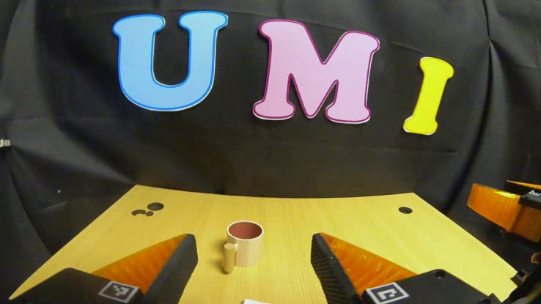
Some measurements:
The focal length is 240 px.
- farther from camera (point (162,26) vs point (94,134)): point (94,134)
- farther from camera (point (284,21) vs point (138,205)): point (138,205)
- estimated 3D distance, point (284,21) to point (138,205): 73.3 centimetres
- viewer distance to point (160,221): 56.6 centimetres
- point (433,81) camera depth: 62.4 centimetres
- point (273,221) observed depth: 64.4 centimetres
